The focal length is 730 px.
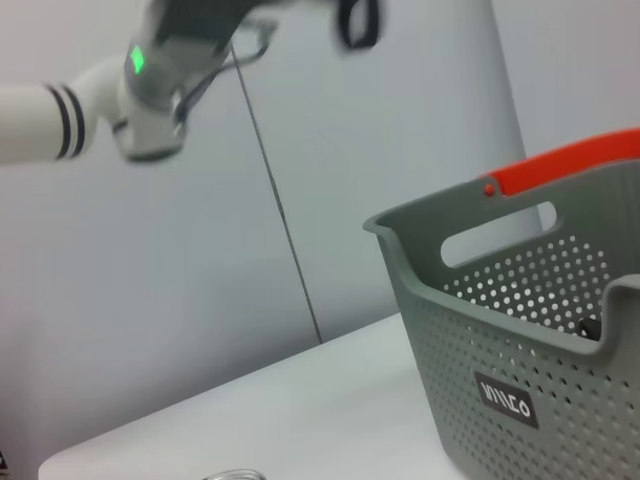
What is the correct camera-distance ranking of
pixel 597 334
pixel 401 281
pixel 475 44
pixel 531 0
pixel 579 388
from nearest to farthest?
1. pixel 579 388
2. pixel 401 281
3. pixel 597 334
4. pixel 531 0
5. pixel 475 44

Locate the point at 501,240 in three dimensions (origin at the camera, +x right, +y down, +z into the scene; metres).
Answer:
(0.247, 0.001, 0.998)

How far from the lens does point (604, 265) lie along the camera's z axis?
0.636 m

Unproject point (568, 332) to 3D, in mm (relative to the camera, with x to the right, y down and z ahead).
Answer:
(214, 80, 638)

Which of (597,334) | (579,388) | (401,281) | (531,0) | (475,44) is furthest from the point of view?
(475,44)

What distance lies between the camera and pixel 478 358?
1.430 feet

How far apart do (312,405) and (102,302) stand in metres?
0.296

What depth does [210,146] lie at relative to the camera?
0.880 meters

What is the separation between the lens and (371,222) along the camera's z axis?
1.782 ft

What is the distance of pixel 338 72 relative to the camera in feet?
2.989

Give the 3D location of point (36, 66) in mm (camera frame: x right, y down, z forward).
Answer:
(-314, -192, 812)

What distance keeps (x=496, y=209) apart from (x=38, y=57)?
532 mm

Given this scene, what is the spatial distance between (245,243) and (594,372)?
618 millimetres

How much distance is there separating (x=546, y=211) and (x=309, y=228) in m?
0.327

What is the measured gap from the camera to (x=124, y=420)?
0.894m

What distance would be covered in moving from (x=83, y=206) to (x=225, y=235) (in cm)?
16.9

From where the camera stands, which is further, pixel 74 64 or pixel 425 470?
pixel 74 64

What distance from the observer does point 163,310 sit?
0.892m

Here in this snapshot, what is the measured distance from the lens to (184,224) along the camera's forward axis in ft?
2.902

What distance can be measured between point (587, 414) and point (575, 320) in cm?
30.1

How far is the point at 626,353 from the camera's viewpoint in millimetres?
309

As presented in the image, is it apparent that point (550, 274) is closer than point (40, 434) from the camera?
Yes

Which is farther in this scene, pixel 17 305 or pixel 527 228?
pixel 527 228
